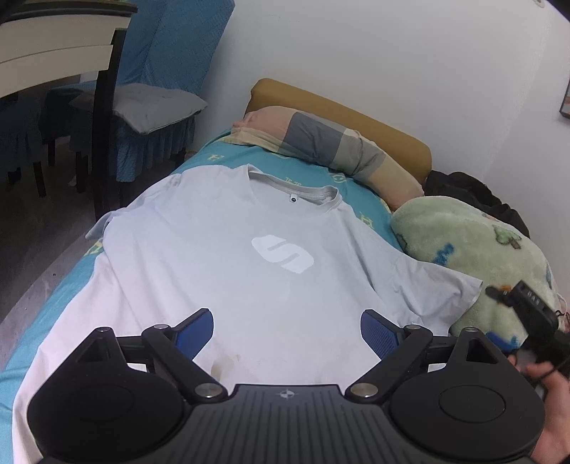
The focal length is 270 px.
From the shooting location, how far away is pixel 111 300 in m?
0.240

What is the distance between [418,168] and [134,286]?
115.2 centimetres

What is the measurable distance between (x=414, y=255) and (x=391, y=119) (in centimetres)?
81.1

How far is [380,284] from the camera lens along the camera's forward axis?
1.364 ft

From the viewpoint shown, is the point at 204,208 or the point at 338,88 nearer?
the point at 204,208

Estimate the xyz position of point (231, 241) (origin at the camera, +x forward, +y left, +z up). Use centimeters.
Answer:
(38.3, 8.2, 1.0)

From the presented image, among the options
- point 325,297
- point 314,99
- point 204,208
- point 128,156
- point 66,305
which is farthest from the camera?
point 314,99

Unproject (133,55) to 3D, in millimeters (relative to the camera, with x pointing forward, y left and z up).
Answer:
(856, 741, 925)

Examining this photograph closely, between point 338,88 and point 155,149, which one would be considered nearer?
point 155,149

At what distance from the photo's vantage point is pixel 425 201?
1.762 feet

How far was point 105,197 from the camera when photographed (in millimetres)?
765

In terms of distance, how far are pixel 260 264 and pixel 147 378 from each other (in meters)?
0.310

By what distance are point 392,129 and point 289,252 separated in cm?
93.8

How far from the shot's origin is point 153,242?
32.1 centimetres

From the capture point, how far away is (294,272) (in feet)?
1.243

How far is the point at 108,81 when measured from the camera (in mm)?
501

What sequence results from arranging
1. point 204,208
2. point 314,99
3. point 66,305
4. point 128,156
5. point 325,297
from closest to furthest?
point 66,305
point 325,297
point 204,208
point 128,156
point 314,99

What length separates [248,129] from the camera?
721 mm

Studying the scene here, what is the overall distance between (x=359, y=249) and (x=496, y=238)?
29.2cm

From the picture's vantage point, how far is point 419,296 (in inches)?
17.58

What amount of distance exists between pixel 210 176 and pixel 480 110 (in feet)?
4.180

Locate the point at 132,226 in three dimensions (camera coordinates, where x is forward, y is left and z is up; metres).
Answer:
(0.325, 0.216, 0.030)

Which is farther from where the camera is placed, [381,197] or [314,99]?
[314,99]
